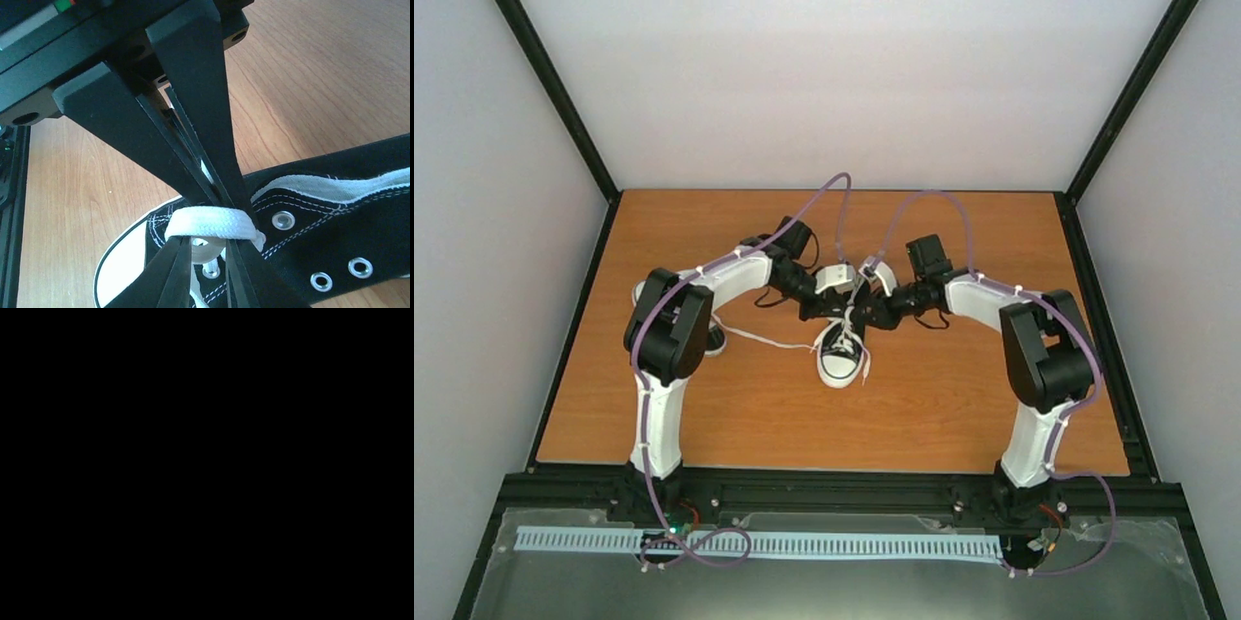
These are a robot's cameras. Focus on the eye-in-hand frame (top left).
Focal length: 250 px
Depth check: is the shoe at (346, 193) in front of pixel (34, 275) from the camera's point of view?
yes
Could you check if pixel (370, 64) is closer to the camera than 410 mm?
yes
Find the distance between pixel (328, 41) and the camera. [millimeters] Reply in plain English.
Pixel (328, 41) is at a depth of 197 mm.
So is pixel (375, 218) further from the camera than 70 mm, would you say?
yes
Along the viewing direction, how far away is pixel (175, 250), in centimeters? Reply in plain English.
Pixel (175, 250) sits 7.0 cm from the camera.
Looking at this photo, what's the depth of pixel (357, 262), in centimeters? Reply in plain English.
The estimated depth of pixel (357, 262) from the camera is 10.5 cm.
